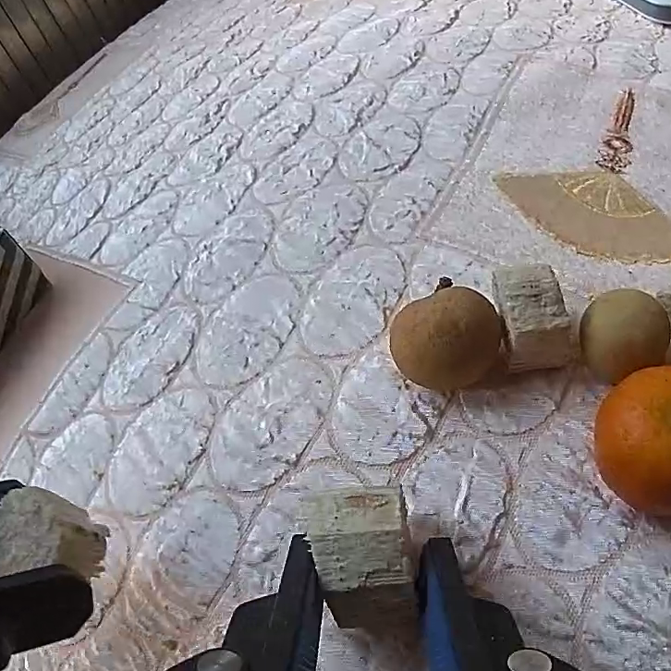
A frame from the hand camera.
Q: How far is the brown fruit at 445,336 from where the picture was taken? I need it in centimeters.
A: Its depth is about 14 centimeters.
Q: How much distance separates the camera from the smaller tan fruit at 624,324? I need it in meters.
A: Close to 0.13 meters.
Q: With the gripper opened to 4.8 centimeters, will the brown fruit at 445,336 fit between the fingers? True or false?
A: true
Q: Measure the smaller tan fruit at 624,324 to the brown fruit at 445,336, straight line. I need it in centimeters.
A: Close to 4 centimeters.
